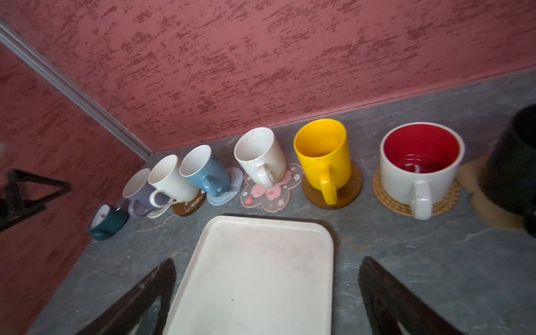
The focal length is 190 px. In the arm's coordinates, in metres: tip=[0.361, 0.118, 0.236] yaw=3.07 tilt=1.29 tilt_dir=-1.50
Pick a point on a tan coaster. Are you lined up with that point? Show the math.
Tan coaster: pixel (475, 179)
Spot straight below the gripper: (340, 330)
Offset right in the image ≈ 0.227 m
Offset up in the image ≈ 0.147 m
Image right, in the arm's axes = (cos(yaw), sin(yaw)) = (cos(3.07), sin(3.07)) = (-0.997, 0.072)
Image up, in the arm's axes = (-sin(yaw), cos(yaw)) = (-0.072, -0.997)
Move = offset right × image right + offset up × image up = 0.227 × (-0.997, 0.072) + 0.147 × (-0.072, -0.997) = (-0.237, -0.130) m
Target = tip + move = (0.361, 0.118) + (-0.237, -0.130) = (0.124, -0.012) m
Distance to move = √((-0.237)² + (-0.130)²) = 0.270 m
Lined up (within 0.02 m)? 0.270 ≥ 0.02, so no
